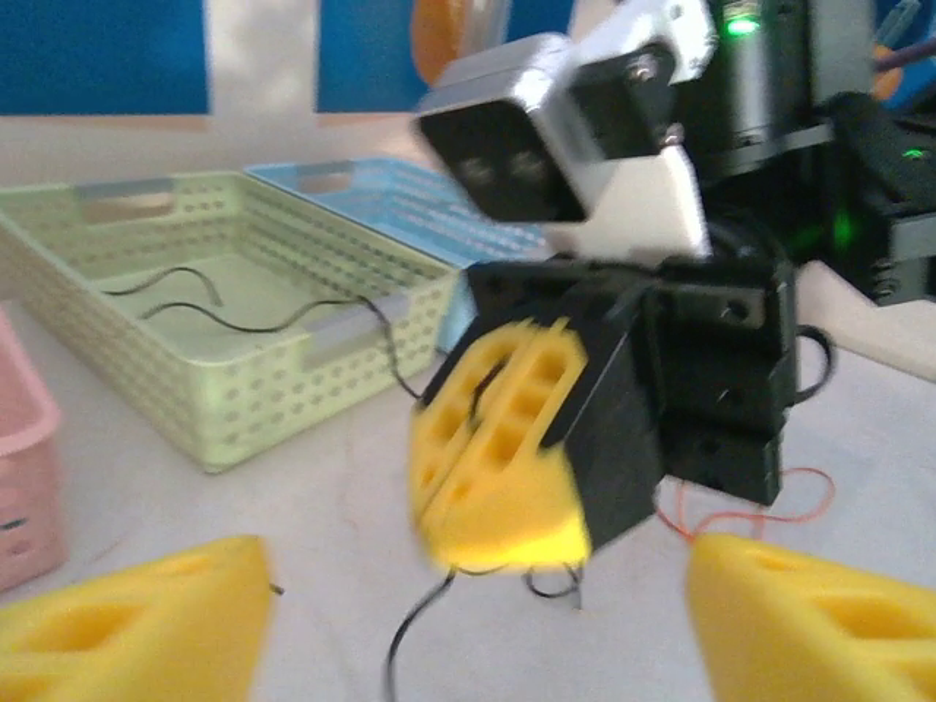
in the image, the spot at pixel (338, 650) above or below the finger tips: below
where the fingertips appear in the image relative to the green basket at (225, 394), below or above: below
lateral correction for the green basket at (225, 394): left
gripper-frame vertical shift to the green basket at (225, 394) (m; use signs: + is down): 0.075
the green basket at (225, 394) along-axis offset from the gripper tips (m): 0.184
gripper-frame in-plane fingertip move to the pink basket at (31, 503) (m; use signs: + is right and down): [-0.179, 0.083]
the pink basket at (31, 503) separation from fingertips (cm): 22.5
